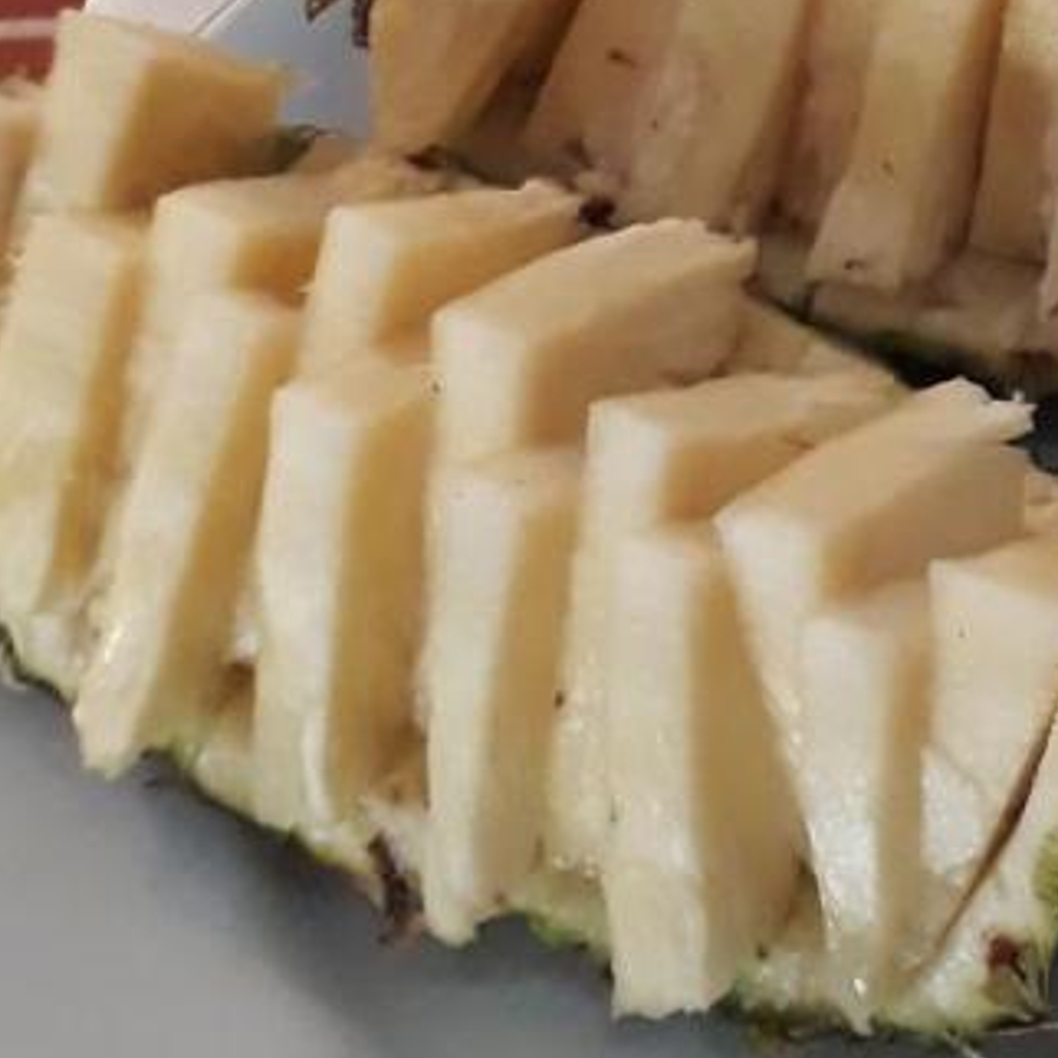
Along the viewing direction, how far away is the halved pineapple at x=648, y=501? Roughly is fine. Reply in plain English.
Answer:
I'd say 637 mm.
Report the depth value at pixel x=77, y=708. Roughly is fine. Reply in plain English.
Answer:
Pixel x=77, y=708 sits about 669 mm away.
Kindly provide the distance between the halved pineapple at x=648, y=501 and pixel x=435, y=425. Roughly is fine. Reply in plain English.
Answer:
That's roughly 40 mm.
Measure the straight-line distance from pixel x=77, y=708 to pixel x=685, y=724. Roughly is fine. Reply in plain English.
Answer:
Around 110 mm, point to point.
What is the distance between the camera and pixel x=435, y=425? Roughly is fine. Reply in plain English.
Answer:
652 mm or so.
How far away from the viewer does pixel x=685, y=724 sit? Roughly is fine. Reply in plain English.
Answer:
The camera is 631 mm from pixel x=685, y=724.
What distance separates pixel x=363, y=901 from the camera? Roughly is fine. Reply in plain English.
Answer:
Somewhere near 672 mm.
